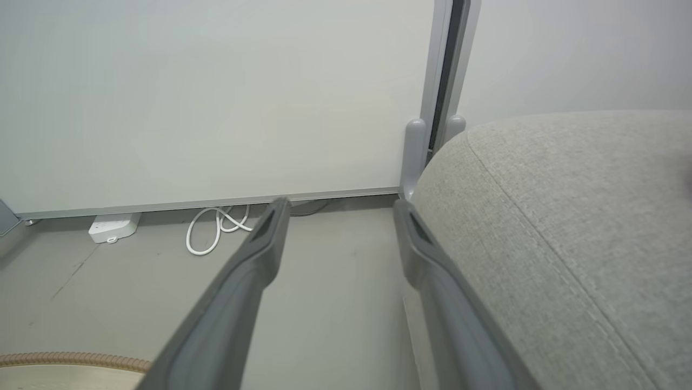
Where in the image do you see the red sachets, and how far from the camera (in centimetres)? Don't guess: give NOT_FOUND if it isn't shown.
NOT_FOUND
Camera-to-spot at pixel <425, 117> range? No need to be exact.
52 centimeters.
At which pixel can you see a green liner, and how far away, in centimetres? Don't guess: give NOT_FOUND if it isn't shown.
NOT_FOUND
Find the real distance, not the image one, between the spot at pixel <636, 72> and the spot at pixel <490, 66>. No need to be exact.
31 centimeters.
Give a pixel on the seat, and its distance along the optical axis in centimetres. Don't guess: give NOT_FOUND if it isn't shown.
<567, 216>, 15 centimeters
